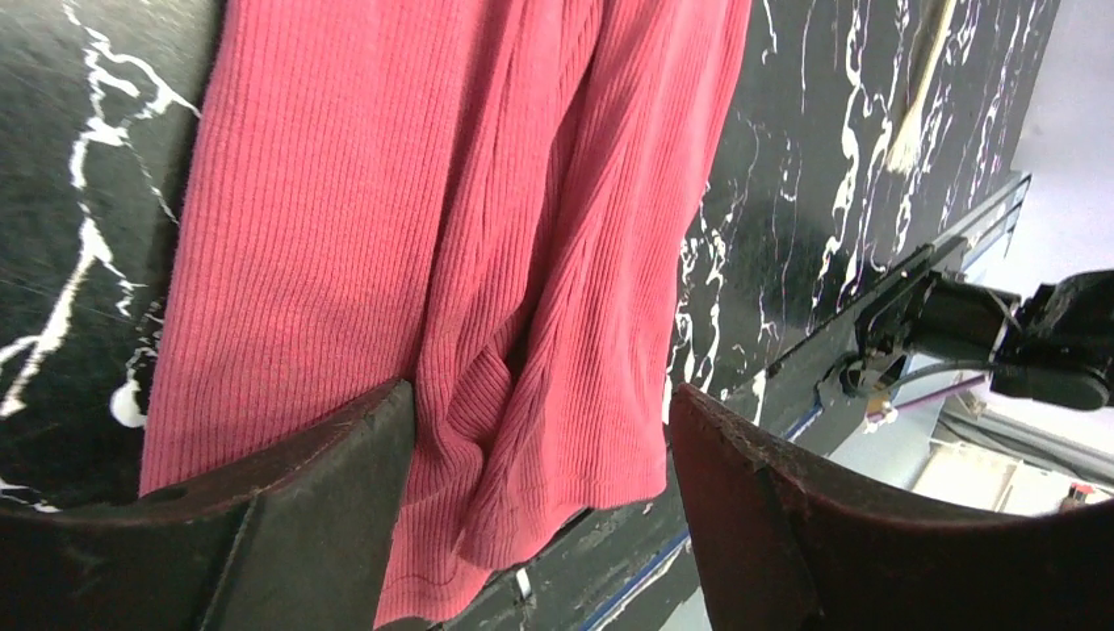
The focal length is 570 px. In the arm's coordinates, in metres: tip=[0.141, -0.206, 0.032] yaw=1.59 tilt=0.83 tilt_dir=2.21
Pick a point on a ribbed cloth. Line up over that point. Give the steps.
Ribbed cloth: pixel (457, 147)
Going straight down, the gripper lands at: (514, 374)
Gap right in the image ≈ -0.007 m
Gap up in the image ≈ 0.059 m
Image right, in the arm's axes = (cos(yaw), sin(yaw)) = (cos(1.59), sin(1.59)) = (-0.019, 1.000)
Image up, in the arm's axes = (-sin(yaw), cos(yaw)) = (-1.000, -0.019)
Move = gap right * image right + gap up * image up = -0.007 * (-0.019, 1.000) + 0.059 * (-1.000, -0.019) = (-0.059, -0.008) m
Goal = tip + move = (0.141, -0.206) + (-0.059, -0.008) = (0.082, -0.214) m
Length of the move = sqrt((-0.059)^2 + (-0.008)^2) = 0.060 m
Lined up already (within 0.02 m)? 0.060 >= 0.02, so no
